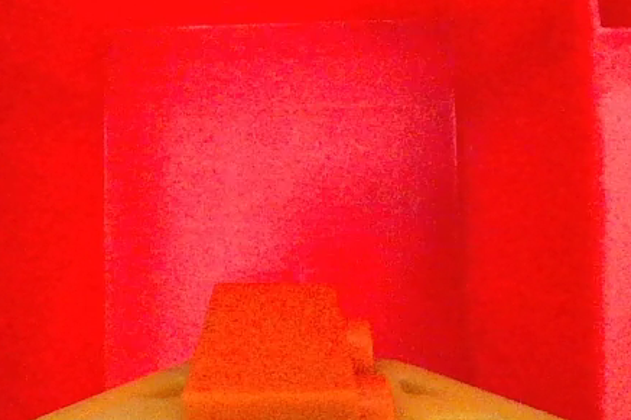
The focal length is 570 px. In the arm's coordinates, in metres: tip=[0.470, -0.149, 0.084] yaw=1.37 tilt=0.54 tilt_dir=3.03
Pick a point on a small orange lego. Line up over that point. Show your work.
Small orange lego: at (260, 388)
Where the gripper would land: (291, 389)
Offset right in the image: about -0.002 m
Offset up in the image: about 0.008 m
Image right, in the arm's axes = (cos(yaw), sin(yaw)) = (cos(1.37), sin(1.37)) = (0.199, 0.980)
Image up, in the arm's axes = (-sin(yaw), cos(yaw)) = (-0.980, 0.199)
Move = offset right * image right + offset up * image up = -0.002 * (0.199, 0.980) + 0.008 * (-0.980, 0.199) = (-0.008, 0.000) m
Goal = tip + move = (0.470, -0.149) + (-0.008, 0.000) = (0.462, -0.149) m
Distance to move = sqrt((-0.008)^2 + 0.000^2) = 0.008 m
Lined up before the move (within 0.02 m)? 0.008 < 0.02, so yes
